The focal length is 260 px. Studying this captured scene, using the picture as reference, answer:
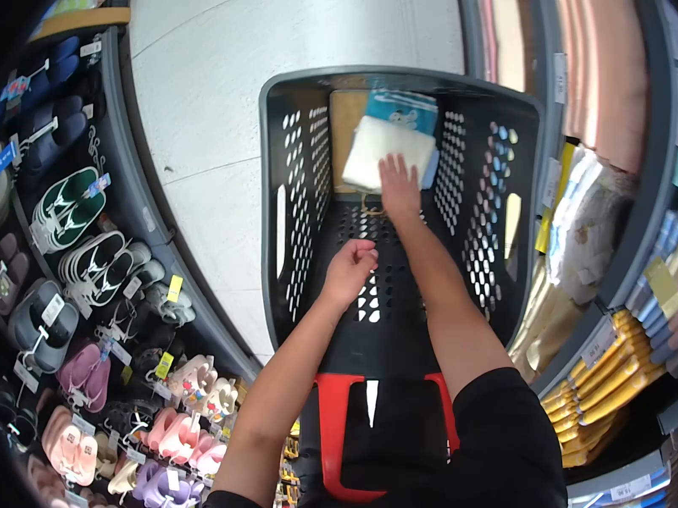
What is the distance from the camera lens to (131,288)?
88.1cm

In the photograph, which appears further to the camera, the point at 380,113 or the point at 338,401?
the point at 380,113

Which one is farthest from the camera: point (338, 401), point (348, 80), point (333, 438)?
point (348, 80)

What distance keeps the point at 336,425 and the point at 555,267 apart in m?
0.518

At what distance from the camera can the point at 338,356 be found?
428 mm

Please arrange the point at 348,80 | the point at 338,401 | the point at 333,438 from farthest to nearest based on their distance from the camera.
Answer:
1. the point at 348,80
2. the point at 338,401
3. the point at 333,438

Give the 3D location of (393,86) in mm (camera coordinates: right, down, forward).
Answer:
(128, -422, 546)

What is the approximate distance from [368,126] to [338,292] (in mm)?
403

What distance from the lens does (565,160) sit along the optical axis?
0.316m

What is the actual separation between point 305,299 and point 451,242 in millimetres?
385

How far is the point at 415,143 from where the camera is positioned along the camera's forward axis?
1.839ft

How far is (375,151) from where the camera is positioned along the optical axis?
0.586 metres

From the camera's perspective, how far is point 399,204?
0.543m

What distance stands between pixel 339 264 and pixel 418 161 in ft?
1.157

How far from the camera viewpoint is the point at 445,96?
1.847 feet

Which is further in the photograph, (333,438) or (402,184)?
(402,184)

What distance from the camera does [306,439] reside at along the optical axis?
47.0 cm

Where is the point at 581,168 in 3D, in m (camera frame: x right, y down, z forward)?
(0.387, -0.146, 0.266)

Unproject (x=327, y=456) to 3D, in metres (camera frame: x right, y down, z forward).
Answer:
(-0.025, 0.308, 0.308)

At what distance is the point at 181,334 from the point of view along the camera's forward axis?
3.849 feet

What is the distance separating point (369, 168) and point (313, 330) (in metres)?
0.418

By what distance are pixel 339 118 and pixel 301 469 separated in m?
0.904
